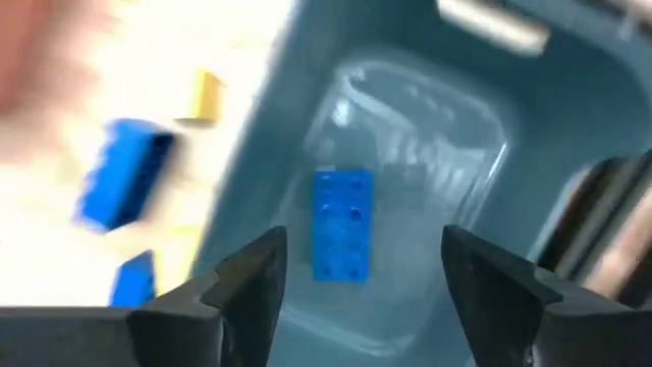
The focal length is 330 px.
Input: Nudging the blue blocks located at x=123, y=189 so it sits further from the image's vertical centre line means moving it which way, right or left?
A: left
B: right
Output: A
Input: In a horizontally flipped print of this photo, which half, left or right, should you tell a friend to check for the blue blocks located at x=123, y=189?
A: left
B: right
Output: B
